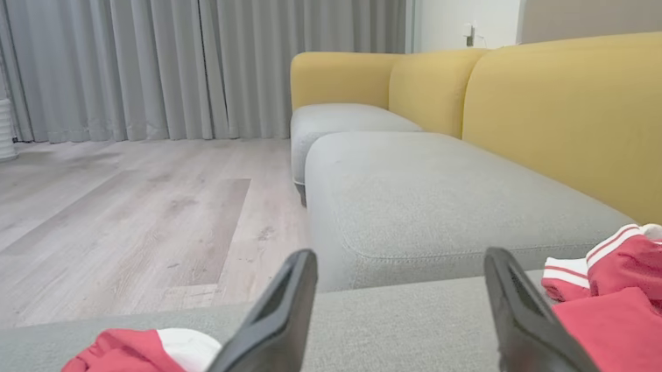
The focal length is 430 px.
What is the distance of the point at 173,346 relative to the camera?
0.846 feet

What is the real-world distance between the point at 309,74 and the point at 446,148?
5.747ft

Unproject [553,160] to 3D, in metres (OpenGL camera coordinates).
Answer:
(0.561, 0.068, -1.020)

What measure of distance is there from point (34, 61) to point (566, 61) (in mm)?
3610

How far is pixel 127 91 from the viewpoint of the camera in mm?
3497

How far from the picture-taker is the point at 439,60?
75.09 inches

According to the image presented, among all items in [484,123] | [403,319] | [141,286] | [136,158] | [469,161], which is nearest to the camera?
[403,319]

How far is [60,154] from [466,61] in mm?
2651

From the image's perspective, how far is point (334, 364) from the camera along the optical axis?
0.301 m

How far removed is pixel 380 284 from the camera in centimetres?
59.0

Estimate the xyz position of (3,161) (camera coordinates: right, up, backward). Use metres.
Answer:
(-1.946, 0.138, -2.850)

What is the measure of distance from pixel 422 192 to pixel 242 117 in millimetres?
3003

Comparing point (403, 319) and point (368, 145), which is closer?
point (403, 319)

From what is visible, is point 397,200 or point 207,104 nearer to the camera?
point 397,200

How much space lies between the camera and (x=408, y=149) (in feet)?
3.875

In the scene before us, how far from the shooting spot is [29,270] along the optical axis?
136.6 cm

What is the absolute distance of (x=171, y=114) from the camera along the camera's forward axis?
356.4 cm

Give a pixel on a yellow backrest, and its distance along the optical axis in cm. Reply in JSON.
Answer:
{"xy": [660, 122], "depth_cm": 69.8}
